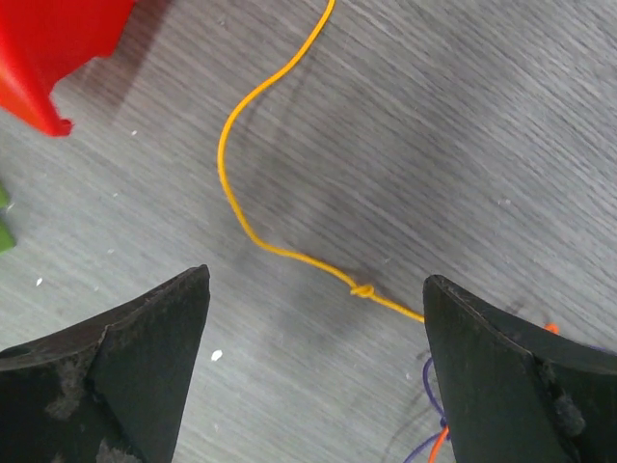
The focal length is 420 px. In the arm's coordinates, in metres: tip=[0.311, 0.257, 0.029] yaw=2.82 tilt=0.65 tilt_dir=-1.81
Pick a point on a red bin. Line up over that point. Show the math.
Red bin: at (9, 43)
Where the gripper would land: (317, 266)
Gap right in the image ≈ -0.063 m
Gap up in the image ≈ 0.070 m
Image right, in the arm's axes = (cos(yaw), sin(yaw)) = (cos(2.82), sin(2.82)) = (-0.949, 0.316)
Image up, in the arm's axes = (-sin(yaw), cos(yaw)) = (-0.316, -0.949)
Move = gap right × image right + gap up × image up = -0.063 × (-0.949, 0.316) + 0.070 × (-0.316, -0.949) = (0.038, -0.086) m
Goal = tip + move = (0.311, 0.257) + (0.038, -0.086) = (0.349, 0.171) m
Distance to move = √(0.038² + (-0.086)²) = 0.094 m
Already lined up (within 0.02 m)? 0.094 ≥ 0.02, so no
